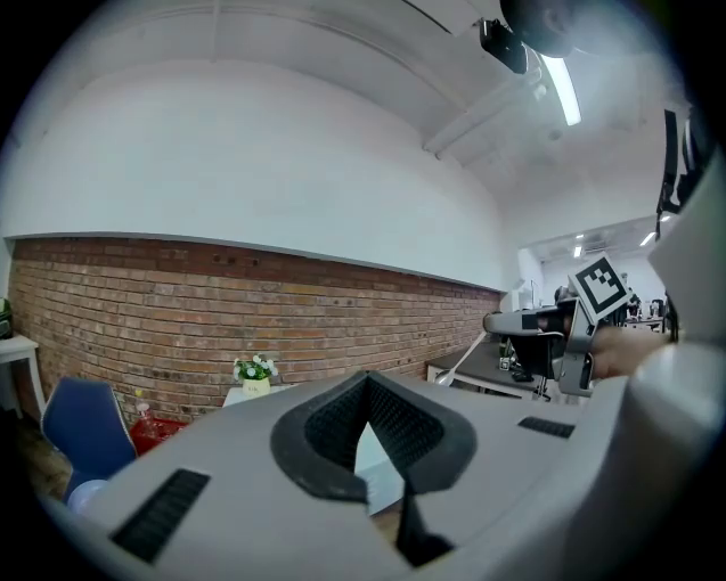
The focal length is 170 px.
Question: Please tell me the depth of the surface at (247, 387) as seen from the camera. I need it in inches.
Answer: roughly 23.8 inches

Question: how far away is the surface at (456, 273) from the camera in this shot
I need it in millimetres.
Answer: roughly 1338 millimetres

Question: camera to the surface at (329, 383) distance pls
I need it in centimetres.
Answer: roughly 9.3 centimetres

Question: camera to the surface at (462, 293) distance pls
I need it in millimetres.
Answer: roughly 1595 millimetres

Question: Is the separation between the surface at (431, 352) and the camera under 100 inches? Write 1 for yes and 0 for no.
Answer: 1

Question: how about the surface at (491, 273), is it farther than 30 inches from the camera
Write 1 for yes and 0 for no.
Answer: 1

